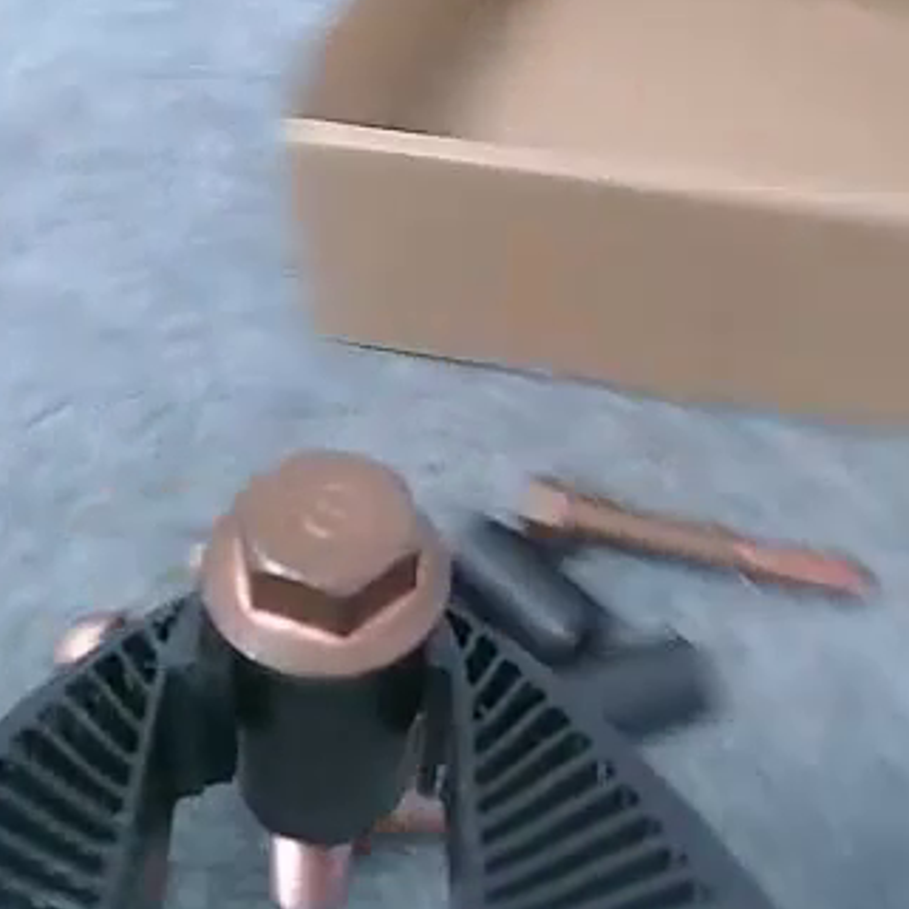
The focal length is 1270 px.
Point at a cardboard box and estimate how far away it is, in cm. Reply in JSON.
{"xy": [777, 103], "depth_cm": 38.1}
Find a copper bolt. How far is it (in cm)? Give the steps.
Pixel: (562, 513)
Opposite edges: (522, 502), (870, 591)
Size in the image = sqrt((870 - 522)^2 + (591 - 502)^2) = 359 px
True size ≈ 7.6 cm
Distance from the camera = focal length * true size / size in the image = 1270 * 7.6 / 359 = 26.9 cm
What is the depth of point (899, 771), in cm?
24.9
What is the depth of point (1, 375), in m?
0.34
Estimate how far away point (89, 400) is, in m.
0.33
